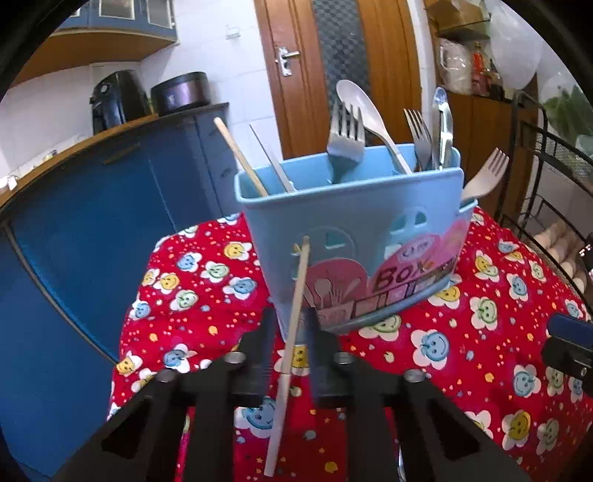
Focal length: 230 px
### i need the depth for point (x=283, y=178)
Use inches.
Somewhere near 6.0 in.

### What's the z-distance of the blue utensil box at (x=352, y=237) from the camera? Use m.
The blue utensil box at (x=352, y=237) sits about 0.125 m away.

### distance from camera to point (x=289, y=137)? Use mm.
Roughly 1191 mm.

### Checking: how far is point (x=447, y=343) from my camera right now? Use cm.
I'd say 15.4 cm.

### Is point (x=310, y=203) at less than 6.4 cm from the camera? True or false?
False.

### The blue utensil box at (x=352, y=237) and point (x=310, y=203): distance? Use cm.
Close to 3.4 cm.

